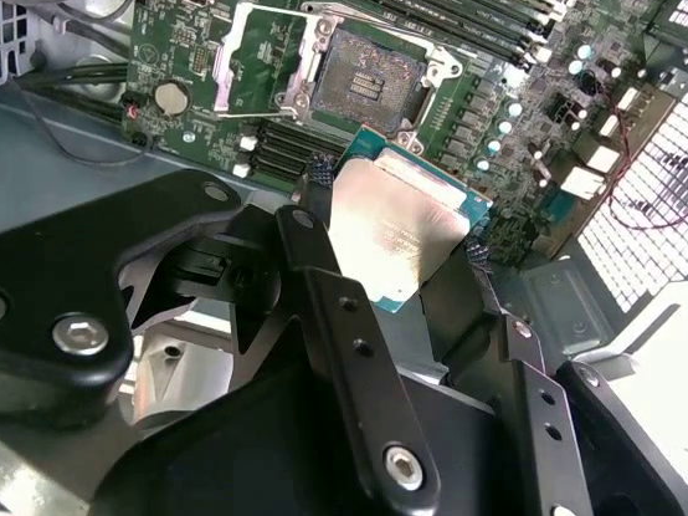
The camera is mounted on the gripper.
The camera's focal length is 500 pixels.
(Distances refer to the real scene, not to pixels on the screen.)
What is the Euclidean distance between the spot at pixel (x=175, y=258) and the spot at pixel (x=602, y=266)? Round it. ~11 in.
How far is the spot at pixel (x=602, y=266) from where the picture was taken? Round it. ~12 in.
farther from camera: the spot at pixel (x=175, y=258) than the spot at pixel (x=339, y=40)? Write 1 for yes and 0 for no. 0
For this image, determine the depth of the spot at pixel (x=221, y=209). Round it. ~4 in.
